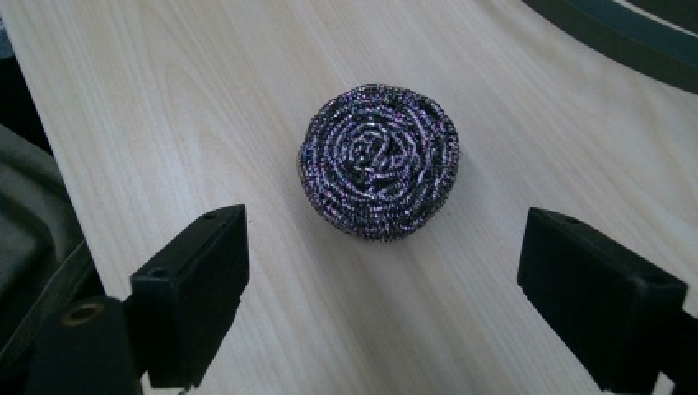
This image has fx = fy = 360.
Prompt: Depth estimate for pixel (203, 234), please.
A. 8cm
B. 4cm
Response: A

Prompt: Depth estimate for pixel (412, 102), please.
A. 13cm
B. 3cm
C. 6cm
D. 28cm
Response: A

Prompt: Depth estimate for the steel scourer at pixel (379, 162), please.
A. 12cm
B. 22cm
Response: A

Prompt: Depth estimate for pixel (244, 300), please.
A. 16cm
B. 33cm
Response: A

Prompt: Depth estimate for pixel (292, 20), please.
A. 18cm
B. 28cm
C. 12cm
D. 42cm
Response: A

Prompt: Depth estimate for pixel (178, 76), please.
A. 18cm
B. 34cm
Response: A

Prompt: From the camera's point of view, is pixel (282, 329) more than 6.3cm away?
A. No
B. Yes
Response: B

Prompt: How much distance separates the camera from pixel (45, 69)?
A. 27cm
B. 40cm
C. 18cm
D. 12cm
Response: C

